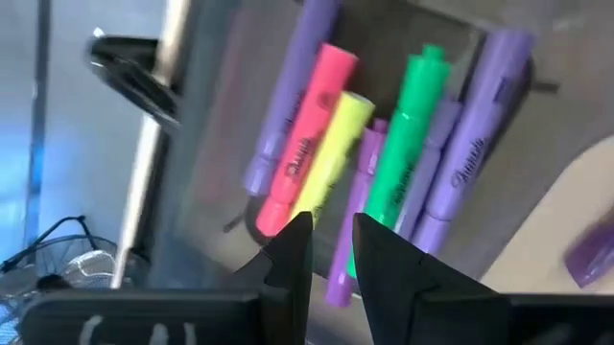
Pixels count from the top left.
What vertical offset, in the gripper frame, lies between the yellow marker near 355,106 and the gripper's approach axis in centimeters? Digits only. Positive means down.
-3.5

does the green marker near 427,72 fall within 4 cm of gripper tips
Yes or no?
no

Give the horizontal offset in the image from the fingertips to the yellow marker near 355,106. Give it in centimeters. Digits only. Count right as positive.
+1.3

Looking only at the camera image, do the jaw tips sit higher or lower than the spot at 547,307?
higher

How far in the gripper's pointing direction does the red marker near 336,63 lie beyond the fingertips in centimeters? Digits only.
6.5

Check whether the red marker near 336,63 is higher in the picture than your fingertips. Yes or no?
yes

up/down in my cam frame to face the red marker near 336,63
up

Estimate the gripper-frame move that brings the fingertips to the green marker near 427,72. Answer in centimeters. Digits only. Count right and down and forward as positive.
+4.1, -5.2, +4.5

